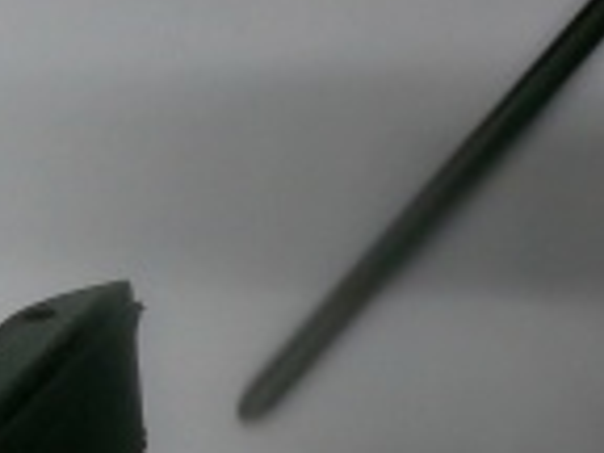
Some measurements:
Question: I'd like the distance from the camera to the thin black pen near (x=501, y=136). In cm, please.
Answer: 14.4

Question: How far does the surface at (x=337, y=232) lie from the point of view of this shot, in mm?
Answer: 151

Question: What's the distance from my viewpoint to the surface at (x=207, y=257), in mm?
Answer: 157

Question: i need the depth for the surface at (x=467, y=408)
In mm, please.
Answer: 143

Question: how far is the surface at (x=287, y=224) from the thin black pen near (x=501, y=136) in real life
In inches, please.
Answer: 1.5

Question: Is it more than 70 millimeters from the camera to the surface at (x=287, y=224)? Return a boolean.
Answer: True

